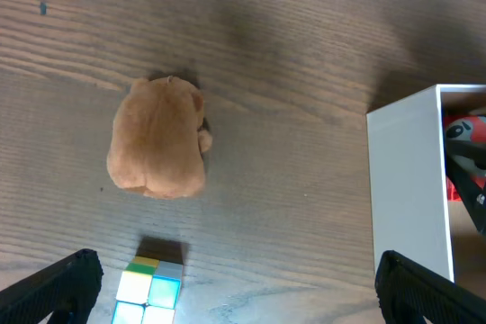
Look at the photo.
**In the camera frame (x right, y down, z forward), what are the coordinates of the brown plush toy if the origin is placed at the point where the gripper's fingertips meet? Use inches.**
[-2.4, -1.2, 5.2]

